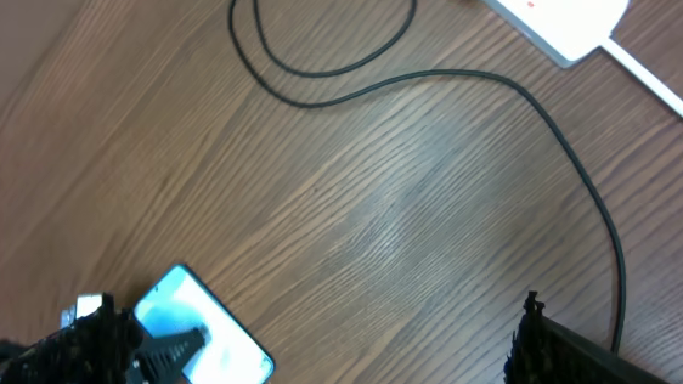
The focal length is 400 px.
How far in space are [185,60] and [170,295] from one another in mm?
272

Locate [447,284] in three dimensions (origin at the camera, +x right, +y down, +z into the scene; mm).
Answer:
(98, 86, 371)

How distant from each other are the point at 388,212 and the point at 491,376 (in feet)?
0.570

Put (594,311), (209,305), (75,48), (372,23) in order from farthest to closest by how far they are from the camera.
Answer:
(75,48) → (209,305) → (372,23) → (594,311)

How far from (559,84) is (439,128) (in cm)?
10.6

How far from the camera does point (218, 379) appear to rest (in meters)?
0.425

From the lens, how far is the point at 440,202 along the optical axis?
1.221 feet

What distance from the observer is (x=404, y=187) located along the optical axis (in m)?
0.381

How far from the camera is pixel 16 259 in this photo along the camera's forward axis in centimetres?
52.1

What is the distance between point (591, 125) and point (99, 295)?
49.6 centimetres

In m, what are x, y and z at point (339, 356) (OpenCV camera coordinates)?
(-0.002, 0.166, 0.398)

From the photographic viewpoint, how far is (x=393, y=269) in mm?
384

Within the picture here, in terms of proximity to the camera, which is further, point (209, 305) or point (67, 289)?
point (67, 289)

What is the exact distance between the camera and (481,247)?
36.3cm

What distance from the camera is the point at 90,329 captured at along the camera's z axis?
7.7 cm

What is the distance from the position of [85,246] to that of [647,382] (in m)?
0.566

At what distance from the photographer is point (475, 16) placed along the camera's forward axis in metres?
0.363

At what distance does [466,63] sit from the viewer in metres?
0.366

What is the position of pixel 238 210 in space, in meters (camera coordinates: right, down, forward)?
(-0.112, 0.021, 0.428)

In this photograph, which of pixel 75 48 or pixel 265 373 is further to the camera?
pixel 75 48

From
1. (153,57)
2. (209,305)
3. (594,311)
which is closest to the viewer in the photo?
(594,311)

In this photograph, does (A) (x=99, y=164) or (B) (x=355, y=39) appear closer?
(B) (x=355, y=39)

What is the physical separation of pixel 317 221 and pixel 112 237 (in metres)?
0.270
